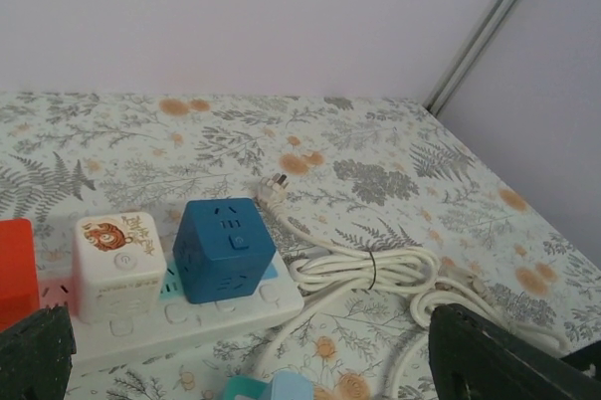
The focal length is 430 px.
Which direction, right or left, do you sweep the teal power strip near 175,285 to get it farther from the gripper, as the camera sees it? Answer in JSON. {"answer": "left"}
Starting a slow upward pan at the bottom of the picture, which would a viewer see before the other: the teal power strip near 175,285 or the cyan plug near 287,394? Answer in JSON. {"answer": "the cyan plug"}
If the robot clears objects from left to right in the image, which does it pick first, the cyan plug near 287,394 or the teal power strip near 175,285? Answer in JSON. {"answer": "the teal power strip"}
